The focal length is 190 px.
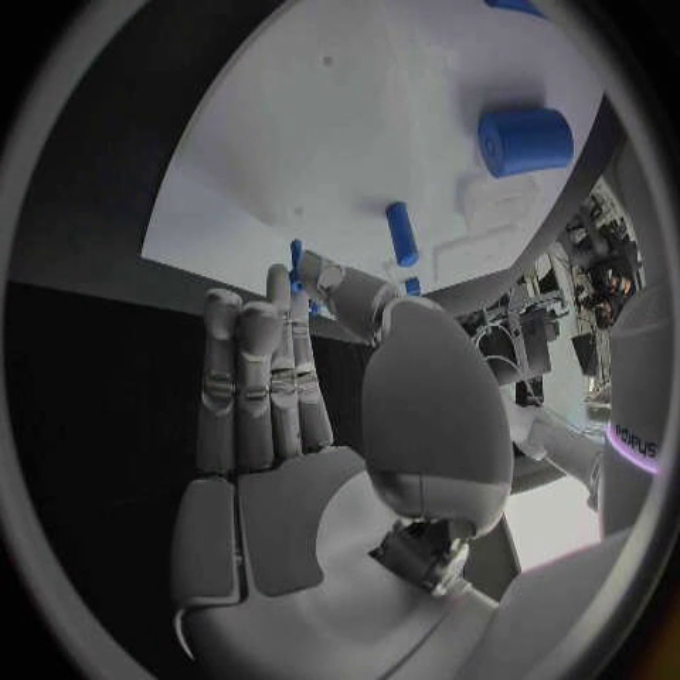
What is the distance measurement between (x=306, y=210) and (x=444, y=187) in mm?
112

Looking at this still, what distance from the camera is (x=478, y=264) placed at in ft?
0.805

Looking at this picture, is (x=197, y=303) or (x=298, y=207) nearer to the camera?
(x=298, y=207)

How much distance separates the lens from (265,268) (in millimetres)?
198

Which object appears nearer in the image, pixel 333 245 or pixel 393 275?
pixel 333 245

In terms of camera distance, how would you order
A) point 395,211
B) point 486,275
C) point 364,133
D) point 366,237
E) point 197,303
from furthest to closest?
point 486,275
point 197,303
point 366,237
point 395,211
point 364,133

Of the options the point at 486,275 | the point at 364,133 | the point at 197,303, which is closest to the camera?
the point at 364,133

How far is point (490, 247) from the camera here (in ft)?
0.643

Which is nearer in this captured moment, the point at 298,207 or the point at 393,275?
the point at 298,207

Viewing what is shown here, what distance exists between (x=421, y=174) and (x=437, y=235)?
0.289 feet

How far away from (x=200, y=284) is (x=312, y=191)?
175 millimetres

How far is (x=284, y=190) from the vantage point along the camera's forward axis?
0.351ft

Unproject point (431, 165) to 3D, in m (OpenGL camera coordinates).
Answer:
(0.068, 0.098, -0.104)

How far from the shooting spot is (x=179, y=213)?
0.328 feet

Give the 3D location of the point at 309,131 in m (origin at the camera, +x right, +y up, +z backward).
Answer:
(-0.014, 0.086, -0.076)

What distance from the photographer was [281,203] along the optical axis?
117 millimetres

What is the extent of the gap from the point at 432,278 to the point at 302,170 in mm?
262

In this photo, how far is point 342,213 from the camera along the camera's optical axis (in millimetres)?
141

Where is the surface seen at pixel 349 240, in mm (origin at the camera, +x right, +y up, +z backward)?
(13, 77, -178)

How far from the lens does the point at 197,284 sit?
0.195m

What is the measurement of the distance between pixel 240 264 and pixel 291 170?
11.4cm

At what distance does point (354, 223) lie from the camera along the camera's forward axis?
156 millimetres

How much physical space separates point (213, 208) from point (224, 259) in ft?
0.210
